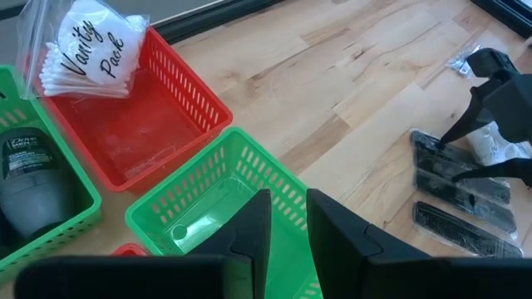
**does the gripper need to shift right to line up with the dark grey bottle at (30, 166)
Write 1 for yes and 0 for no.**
0

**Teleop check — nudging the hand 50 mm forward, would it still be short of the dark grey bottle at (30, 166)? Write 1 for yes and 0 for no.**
1

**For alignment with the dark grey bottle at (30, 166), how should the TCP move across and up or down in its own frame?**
190 mm to the left and 24 mm down

